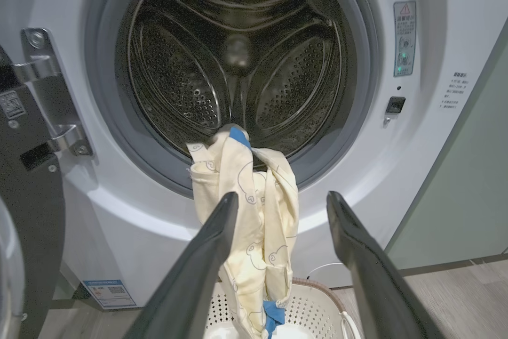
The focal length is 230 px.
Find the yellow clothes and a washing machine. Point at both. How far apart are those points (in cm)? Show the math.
Yellow clothes: at (247, 225), depth: about 35.9 cm
Washing machine: at (406, 155), depth: about 34.0 cm
Gap in the image plane: about 26.3 cm
Depth gap = 35.9 - 34.0 = 1.9 cm
Straight-line distance = sqrt(gap in the image plane^2 + depth gap^2) = sqrt(26.3^2 + 1.9^2) = 26.4 cm
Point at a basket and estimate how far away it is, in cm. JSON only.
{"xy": [313, 302], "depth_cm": 45.1}
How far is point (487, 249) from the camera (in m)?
0.595
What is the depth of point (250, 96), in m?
0.366
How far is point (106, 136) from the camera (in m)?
0.278
